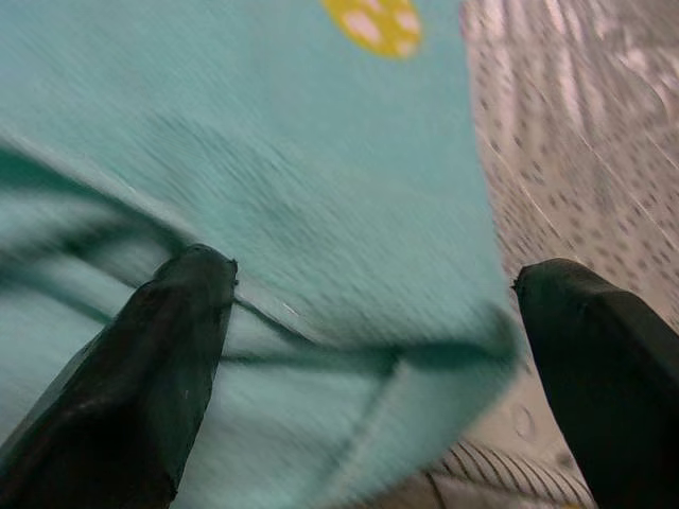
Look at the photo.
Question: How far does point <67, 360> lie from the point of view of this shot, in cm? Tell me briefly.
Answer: From the lens, point <67, 360> is about 7.9 cm away.

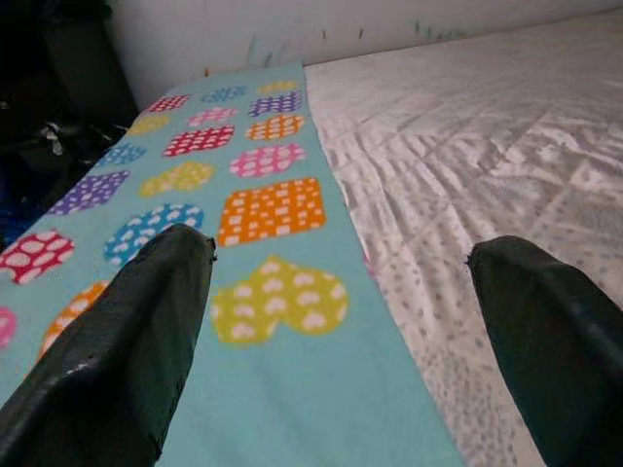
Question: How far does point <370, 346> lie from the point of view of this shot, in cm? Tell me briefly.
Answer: From the lens, point <370, 346> is about 31.6 cm away.

